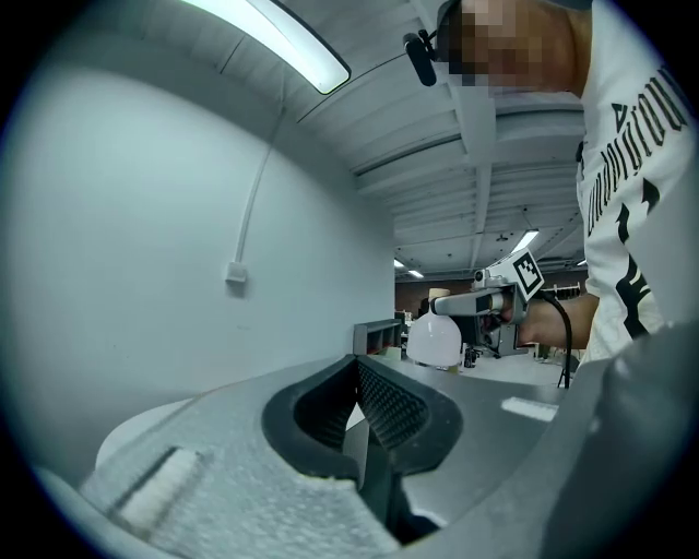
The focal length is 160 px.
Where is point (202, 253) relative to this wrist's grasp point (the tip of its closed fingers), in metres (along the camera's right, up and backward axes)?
(-0.683, 0.160, -0.484)

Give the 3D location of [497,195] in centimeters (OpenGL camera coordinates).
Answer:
(197.8, 110.6, -166.6)

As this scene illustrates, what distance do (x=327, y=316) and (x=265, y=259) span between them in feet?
2.020

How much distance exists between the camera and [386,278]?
6.994 feet

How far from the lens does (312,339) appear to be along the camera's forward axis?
3.591 ft

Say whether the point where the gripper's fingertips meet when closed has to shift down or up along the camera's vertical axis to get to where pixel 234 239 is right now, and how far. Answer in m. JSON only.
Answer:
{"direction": "up", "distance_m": 0.243}

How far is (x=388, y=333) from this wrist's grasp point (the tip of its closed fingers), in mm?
1872

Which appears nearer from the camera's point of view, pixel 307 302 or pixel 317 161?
pixel 307 302

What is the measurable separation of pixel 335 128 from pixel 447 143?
39.61 inches

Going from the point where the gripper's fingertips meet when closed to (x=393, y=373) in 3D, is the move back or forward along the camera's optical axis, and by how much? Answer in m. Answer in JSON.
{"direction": "back", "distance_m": 0.028}

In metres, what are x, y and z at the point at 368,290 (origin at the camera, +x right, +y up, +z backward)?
(0.182, -0.148, -1.750)

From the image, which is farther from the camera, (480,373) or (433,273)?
(433,273)

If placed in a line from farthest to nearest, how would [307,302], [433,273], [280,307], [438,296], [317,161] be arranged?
[433,273] > [317,161] > [307,302] > [280,307] > [438,296]

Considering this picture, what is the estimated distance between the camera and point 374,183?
1.572 m

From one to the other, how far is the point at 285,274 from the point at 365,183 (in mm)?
1317

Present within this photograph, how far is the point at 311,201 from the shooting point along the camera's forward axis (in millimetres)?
1153

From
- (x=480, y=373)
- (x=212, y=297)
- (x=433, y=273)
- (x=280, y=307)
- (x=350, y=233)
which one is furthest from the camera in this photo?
(x=433, y=273)

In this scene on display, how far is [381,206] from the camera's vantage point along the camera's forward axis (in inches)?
86.23

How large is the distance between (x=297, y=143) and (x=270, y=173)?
0.427m

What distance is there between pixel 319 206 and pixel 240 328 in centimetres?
99.5

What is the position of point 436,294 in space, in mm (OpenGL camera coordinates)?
(124, -25, -225)

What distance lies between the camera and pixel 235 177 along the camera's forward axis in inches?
27.60

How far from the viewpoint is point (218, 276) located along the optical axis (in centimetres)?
65.3

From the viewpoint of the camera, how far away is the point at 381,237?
2.093 meters

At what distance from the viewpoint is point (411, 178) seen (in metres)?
1.412

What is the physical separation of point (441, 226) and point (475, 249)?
126.5 cm
